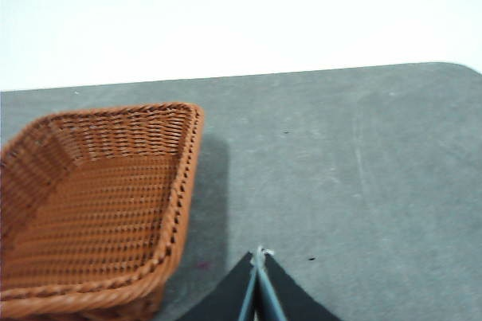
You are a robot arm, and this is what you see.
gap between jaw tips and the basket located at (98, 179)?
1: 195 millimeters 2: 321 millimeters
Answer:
2
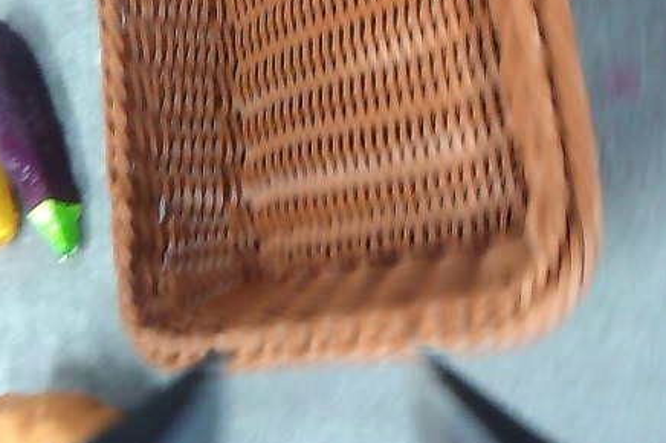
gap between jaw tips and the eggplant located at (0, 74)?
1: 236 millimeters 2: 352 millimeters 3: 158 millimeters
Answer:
2
